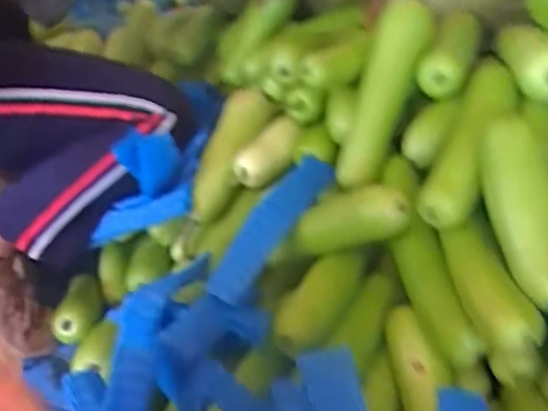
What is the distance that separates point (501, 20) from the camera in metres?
0.799

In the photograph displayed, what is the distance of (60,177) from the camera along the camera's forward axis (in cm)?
83.4

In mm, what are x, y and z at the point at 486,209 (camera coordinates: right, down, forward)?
(218, 4, 603)

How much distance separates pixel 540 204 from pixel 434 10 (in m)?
0.326

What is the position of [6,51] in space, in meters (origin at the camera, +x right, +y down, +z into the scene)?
(-0.363, -0.210, 0.834)

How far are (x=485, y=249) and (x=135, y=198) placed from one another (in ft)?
1.625

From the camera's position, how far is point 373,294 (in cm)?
70.6

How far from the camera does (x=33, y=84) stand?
84.6 cm

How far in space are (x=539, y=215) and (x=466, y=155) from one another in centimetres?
9.8

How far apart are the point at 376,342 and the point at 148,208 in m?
0.366

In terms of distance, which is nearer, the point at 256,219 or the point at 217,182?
the point at 256,219

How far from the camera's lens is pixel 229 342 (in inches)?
25.57

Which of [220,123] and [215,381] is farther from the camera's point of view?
[220,123]

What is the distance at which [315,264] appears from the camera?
0.731 meters

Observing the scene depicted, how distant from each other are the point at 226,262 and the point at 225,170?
161 mm

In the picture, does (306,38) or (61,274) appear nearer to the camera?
(306,38)

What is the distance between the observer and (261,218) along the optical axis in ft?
2.376

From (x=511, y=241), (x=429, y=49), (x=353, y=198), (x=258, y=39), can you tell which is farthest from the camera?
(x=258, y=39)

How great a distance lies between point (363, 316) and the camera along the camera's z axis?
0.696 meters

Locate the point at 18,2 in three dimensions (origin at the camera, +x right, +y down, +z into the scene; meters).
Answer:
(-0.360, -0.287, 0.865)

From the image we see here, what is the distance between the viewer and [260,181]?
0.834m

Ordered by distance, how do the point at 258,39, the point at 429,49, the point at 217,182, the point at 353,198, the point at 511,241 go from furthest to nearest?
the point at 258,39 → the point at 217,182 → the point at 429,49 → the point at 353,198 → the point at 511,241

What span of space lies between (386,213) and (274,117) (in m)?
0.323
